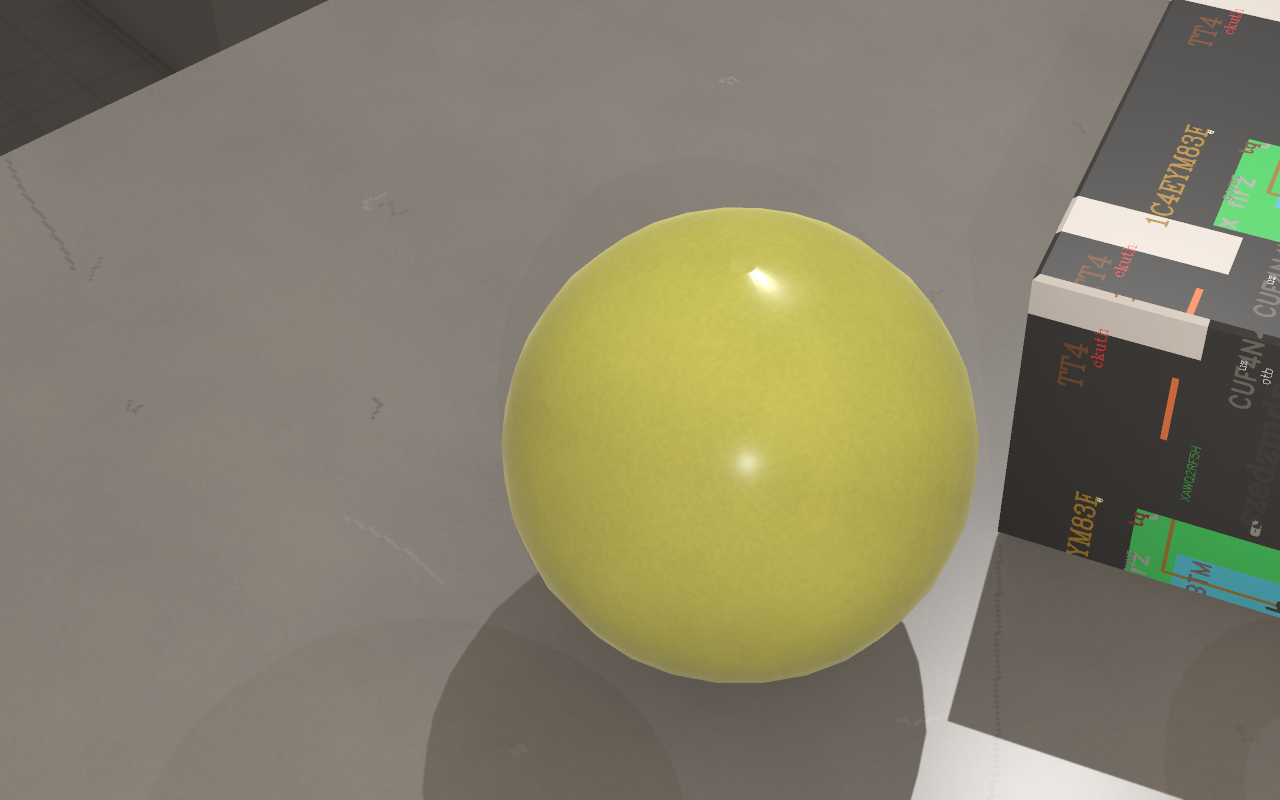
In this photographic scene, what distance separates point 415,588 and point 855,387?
0.088m

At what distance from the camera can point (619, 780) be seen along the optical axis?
12.76 inches

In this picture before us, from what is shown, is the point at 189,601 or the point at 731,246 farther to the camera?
the point at 189,601

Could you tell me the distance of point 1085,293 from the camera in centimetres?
31.8

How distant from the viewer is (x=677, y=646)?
30.6cm

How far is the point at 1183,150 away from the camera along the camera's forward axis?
33.9 cm

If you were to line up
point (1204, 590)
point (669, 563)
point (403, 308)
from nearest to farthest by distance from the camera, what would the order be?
point (669, 563) < point (1204, 590) < point (403, 308)

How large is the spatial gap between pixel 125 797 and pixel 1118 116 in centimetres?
17.6

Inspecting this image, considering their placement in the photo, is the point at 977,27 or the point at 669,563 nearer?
the point at 669,563

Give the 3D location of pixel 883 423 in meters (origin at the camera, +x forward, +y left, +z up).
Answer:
(0.296, -0.031, -0.003)

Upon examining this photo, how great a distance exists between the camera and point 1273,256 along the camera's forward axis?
1.056 ft

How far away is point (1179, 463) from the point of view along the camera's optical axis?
13.03 inches

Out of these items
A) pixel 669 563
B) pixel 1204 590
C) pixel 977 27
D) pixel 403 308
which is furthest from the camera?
pixel 977 27

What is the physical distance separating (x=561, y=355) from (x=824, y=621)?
0.049m

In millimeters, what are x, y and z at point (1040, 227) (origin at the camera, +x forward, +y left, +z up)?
(410, -71, 31)

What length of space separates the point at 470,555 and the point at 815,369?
0.273 feet

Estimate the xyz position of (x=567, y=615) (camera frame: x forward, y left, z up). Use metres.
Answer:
(0.346, 0.011, -0.032)

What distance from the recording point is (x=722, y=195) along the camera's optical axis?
0.417 meters

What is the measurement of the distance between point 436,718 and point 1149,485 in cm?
10.9

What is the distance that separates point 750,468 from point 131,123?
0.628 ft

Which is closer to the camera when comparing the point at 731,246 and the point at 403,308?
the point at 731,246

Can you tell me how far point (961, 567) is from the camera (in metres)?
0.352

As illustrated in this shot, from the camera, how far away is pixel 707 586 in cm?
29.7
